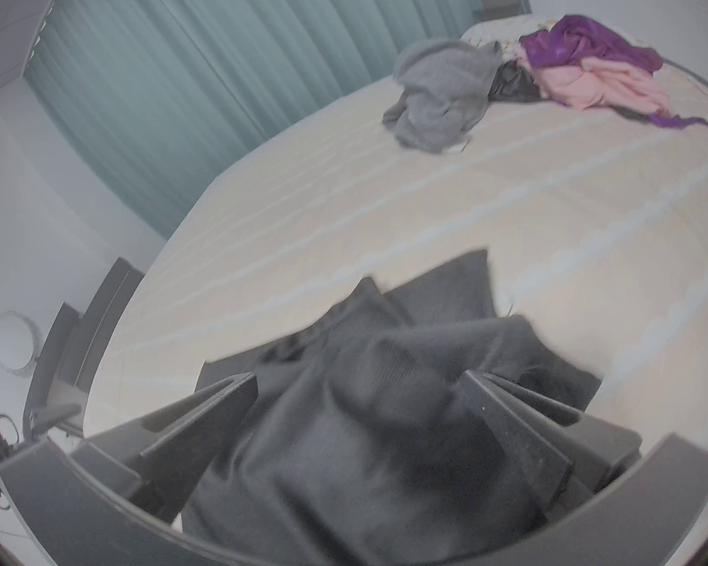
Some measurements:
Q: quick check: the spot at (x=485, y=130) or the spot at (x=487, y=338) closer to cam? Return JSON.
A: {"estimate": "spot at (x=487, y=338)"}
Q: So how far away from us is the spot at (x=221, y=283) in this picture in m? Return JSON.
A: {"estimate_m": 0.317}
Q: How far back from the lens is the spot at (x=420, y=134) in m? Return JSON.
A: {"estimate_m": 0.238}
